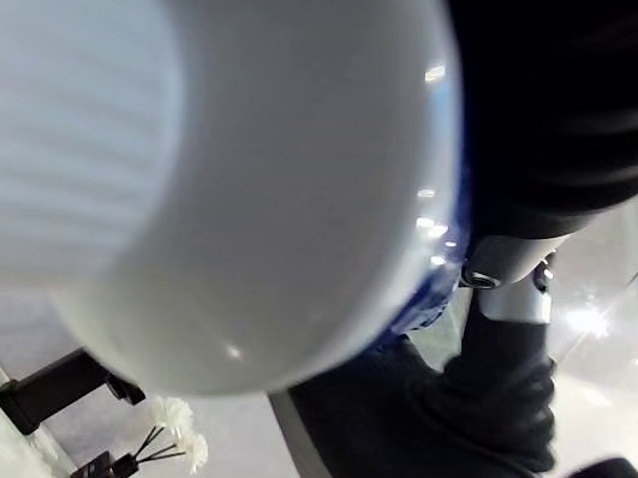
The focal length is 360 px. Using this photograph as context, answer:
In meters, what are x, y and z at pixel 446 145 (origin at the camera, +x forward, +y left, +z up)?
(0.058, -0.019, 0.014)

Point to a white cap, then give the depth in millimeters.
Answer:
[215, 147], 52 millimeters

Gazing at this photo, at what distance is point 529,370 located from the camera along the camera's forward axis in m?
0.188

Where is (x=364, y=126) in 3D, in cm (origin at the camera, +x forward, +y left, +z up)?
(5.2, -0.6, 1.6)

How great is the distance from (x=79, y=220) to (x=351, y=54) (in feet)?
0.144

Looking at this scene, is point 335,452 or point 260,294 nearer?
point 260,294

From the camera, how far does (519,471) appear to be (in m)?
0.182

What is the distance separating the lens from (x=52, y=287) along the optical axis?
61mm

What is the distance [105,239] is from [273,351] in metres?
0.032

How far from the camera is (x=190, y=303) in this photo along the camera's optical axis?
6.0 cm

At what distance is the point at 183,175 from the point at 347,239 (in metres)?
0.026

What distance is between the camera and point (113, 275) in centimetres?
5.9

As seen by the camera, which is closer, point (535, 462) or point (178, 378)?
point (178, 378)

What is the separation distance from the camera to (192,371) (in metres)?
0.066

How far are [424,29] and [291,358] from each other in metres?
0.053

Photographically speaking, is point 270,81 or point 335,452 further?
point 335,452

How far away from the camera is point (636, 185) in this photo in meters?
0.068

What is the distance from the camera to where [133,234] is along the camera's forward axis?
0.055 m
